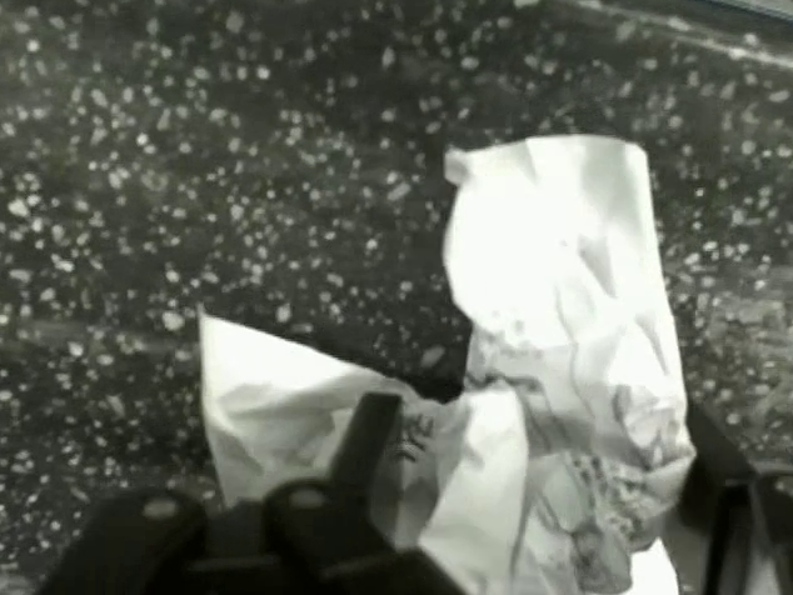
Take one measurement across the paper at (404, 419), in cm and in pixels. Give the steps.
Actual size ≈ 8.1 cm
Opposite edges: (212, 449), (680, 378)
Size in pixels = √((680 - 212)² + (449 - 378)²) = 473 px
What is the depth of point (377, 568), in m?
0.100
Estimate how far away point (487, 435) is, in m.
0.142
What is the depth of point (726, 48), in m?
0.143
